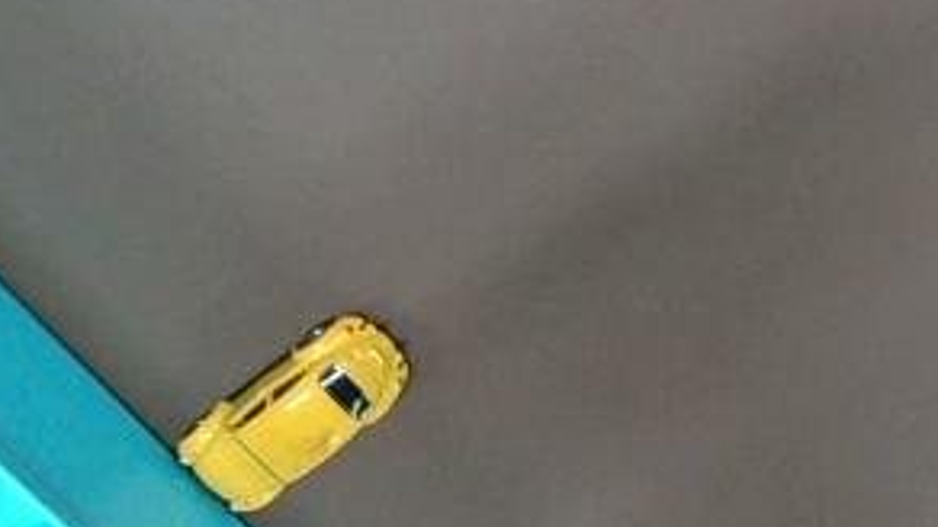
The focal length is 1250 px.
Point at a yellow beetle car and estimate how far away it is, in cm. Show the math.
Location: (345, 377)
Opposite edges: (207, 483), (391, 338)
Size in the image = sqrt((391 - 207)^2 + (483 - 338)^2) = 234 px
Physical size: about 10.8 cm
Distance = focal length * physical size / size in the image = 1250 * 10.8 / 234 = 57.7 cm
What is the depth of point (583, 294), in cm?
55.8
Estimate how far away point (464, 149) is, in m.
0.531
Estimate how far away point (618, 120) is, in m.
0.533
